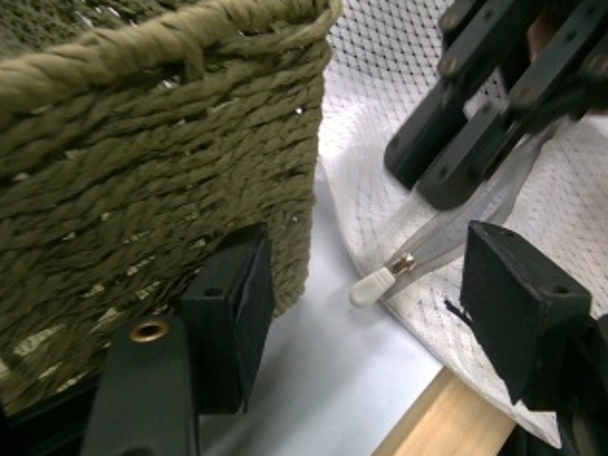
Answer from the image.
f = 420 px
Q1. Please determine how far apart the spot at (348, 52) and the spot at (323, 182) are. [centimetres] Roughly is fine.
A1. 11 centimetres

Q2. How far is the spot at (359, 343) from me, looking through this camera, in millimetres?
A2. 165 millimetres

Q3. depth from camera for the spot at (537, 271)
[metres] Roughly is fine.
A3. 0.07 metres

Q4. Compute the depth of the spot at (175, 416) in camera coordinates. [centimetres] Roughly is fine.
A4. 5 centimetres

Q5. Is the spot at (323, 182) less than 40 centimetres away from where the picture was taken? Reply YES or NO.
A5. YES

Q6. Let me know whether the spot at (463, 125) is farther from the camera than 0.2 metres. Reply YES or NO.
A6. NO

